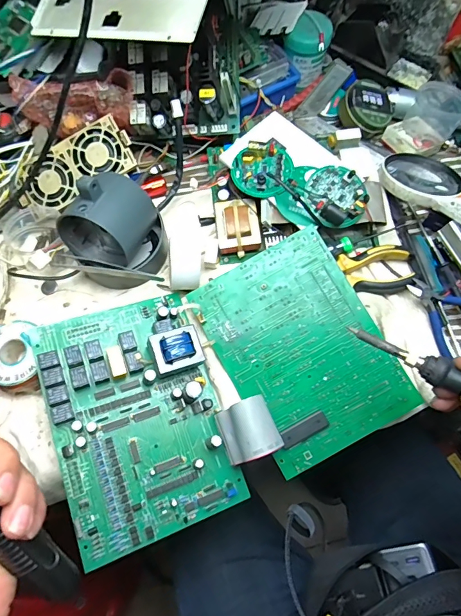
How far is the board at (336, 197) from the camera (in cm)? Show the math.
Endpoints: (304, 196), (368, 196)
Actual span ≈ 7.3 cm
Apparent span = 368 − 304 = 64 px
Focal length ≈ 400 px
Distance from the camera = focal length × actual span / apparent span = 400 × 7.3 / 64 = 45.6 cm
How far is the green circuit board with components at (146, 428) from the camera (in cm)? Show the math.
Endpoints: (110, 309), (165, 538)
Actual span ≈ 22.8 cm
Apparent span = √((165 − 110)² + (538 − 309)²) = 236 px
Distance from the camera = focal length × actual span / apparent span = 400 × 22.8 / 236 = 38.6 cm
